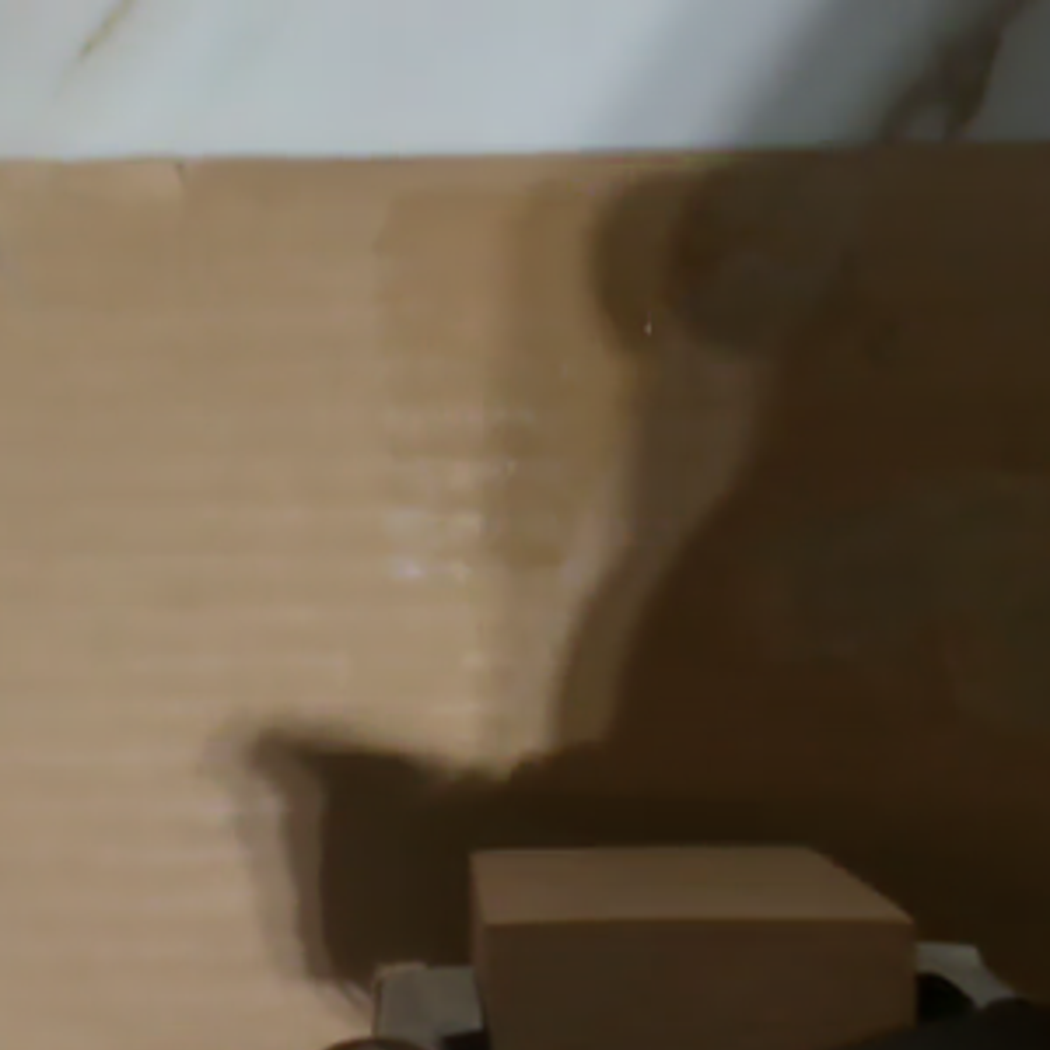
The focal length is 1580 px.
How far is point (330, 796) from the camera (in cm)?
25.3
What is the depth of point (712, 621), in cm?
24.9
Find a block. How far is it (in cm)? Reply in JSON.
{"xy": [687, 964], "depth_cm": 16.6}
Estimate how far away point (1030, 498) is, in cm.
24.7
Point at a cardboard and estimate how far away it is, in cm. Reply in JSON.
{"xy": [855, 502], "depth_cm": 24.8}
